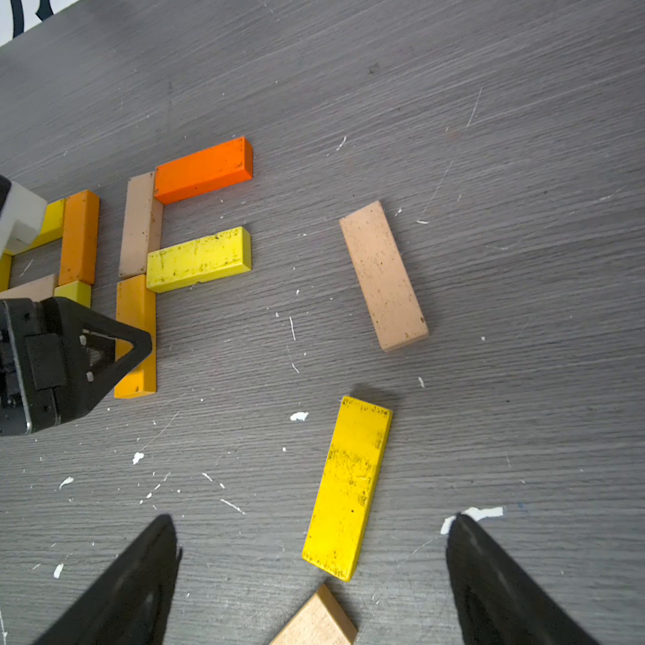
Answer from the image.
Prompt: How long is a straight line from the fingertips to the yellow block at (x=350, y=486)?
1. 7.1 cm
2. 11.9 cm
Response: 2.

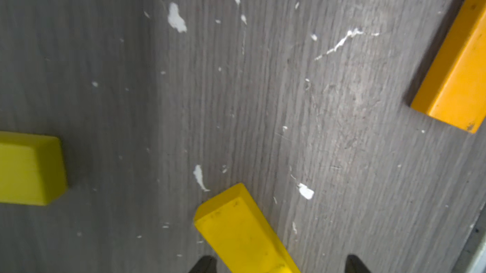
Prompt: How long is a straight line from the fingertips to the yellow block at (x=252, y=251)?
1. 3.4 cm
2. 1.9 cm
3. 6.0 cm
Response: 1.

